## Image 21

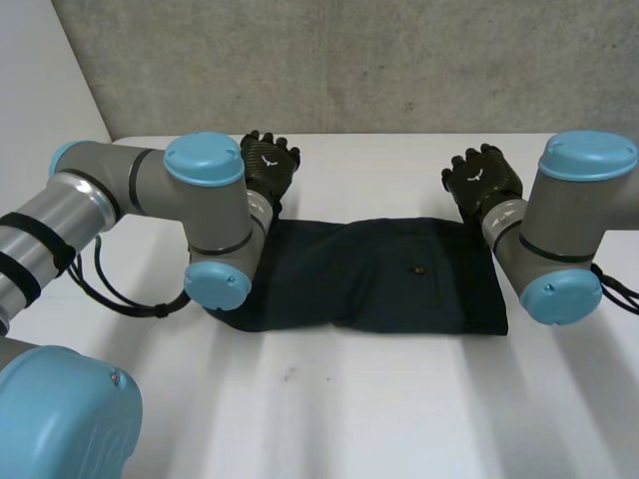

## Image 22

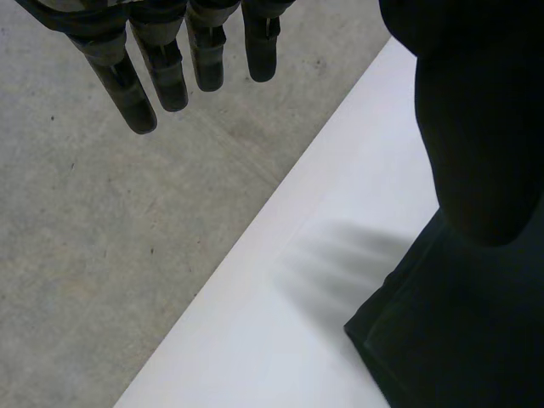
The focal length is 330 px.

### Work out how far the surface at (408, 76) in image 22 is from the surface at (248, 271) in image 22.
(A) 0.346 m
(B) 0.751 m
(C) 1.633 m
A

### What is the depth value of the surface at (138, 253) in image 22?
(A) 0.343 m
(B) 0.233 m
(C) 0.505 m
C

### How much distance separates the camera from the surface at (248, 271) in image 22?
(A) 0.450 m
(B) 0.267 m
A

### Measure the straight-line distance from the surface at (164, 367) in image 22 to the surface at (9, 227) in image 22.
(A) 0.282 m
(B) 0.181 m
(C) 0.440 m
A

